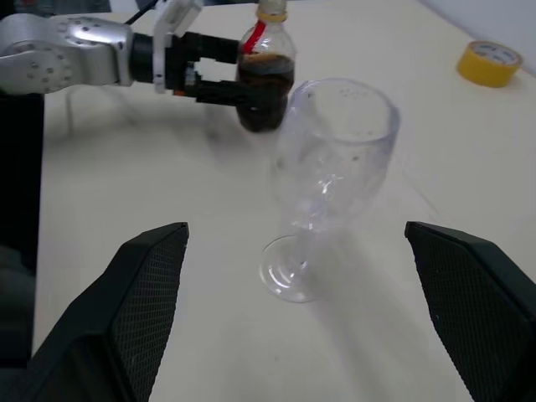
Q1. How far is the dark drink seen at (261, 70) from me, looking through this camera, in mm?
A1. 354

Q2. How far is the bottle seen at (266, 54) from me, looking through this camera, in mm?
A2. 345

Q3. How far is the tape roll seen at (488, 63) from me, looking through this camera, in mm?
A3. 547

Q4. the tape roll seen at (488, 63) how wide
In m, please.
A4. 0.088

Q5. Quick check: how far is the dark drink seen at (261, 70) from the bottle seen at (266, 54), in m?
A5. 0.017

